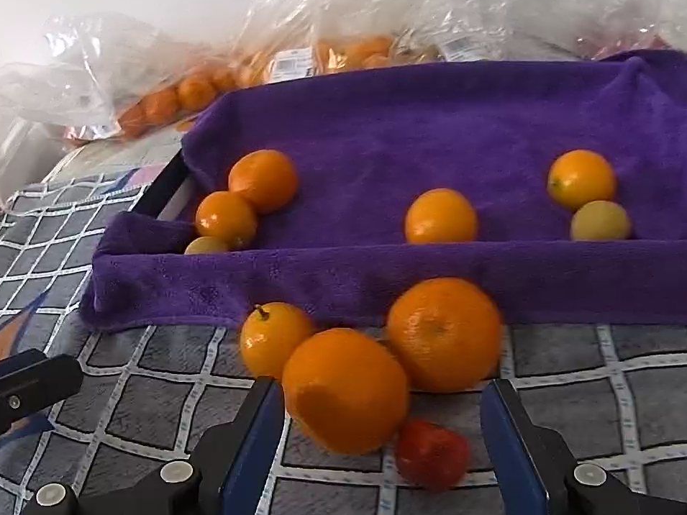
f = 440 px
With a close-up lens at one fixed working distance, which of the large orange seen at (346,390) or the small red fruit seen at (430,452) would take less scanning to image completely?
the small red fruit
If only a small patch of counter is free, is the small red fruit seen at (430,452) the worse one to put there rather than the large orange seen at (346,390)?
no
